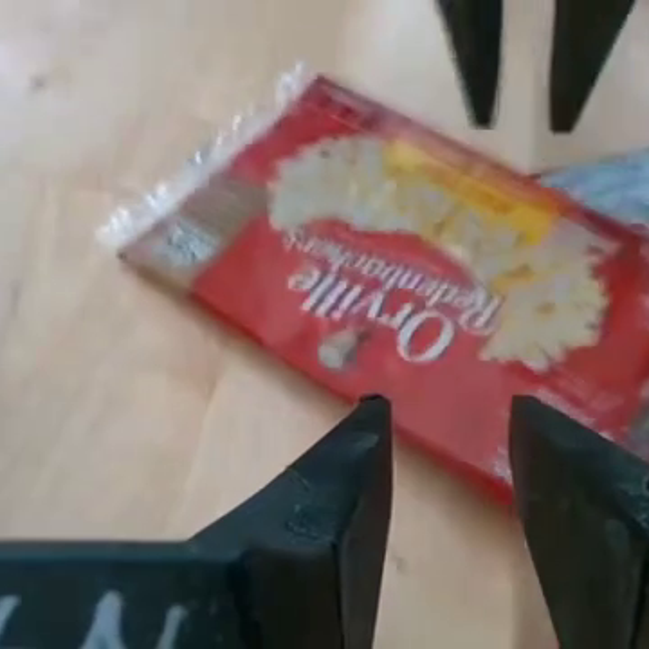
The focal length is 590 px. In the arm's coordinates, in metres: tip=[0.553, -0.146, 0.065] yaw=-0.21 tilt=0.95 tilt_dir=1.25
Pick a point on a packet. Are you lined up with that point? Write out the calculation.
Packet: at (451, 294)
Spot straight below the gripper: (405, 523)
Offset right in the image ~ 0.012 m
Offset up in the image ~ 0.067 m
Image right, in the arm's axes = (cos(yaw), sin(yaw)) = (cos(-0.21), sin(-0.21)) = (0.978, -0.208)
Image up, in the arm's axes = (-sin(yaw), cos(yaw)) = (0.208, 0.978)
Move = offset right * image right + offset up * image up = 0.012 * (0.978, -0.208) + 0.067 * (0.208, 0.978) = (0.026, 0.063) m
New position = tip + move = (0.553, -0.146) + (0.026, 0.063) = (0.579, -0.083) m
Length of the move = sqrt(0.026**2 + 0.063**2) = 0.068 m
Lined up (within 0.02 m)? 0.068 >= 0.02, so no
